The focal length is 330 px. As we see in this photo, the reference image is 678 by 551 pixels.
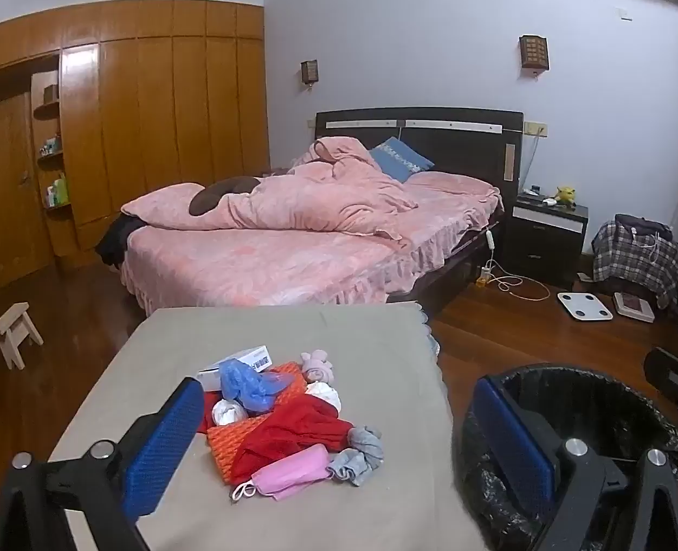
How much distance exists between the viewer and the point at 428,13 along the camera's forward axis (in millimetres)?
1939

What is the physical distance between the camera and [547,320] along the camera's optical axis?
1.433 m

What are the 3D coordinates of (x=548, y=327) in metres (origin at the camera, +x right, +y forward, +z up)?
(1.022, 1.380, -0.247)

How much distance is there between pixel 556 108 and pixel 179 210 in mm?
2373

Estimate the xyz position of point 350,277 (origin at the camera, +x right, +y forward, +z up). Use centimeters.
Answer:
(3.6, 101.1, -0.7)

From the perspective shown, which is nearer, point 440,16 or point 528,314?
point 528,314

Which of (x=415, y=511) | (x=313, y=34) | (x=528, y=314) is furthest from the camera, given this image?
(x=313, y=34)

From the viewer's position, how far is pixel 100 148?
2.275 meters

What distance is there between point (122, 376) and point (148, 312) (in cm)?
101.4

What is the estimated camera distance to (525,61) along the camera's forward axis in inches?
63.51

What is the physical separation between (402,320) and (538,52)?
2.156 meters

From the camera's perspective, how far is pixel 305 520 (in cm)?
27.4

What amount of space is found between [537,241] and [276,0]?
12.092ft

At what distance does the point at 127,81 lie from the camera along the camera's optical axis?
2.225m

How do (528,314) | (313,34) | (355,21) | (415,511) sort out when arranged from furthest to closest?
1. (313,34)
2. (355,21)
3. (528,314)
4. (415,511)

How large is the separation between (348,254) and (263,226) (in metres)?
0.431

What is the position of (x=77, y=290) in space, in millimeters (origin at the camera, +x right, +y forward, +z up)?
(-2039, 2005, -107)

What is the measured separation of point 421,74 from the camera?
2.208m

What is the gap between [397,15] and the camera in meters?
2.107

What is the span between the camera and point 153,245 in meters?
1.282

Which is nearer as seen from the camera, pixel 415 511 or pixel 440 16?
pixel 415 511

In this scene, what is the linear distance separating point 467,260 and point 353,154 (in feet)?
2.809

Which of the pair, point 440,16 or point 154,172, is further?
point 154,172
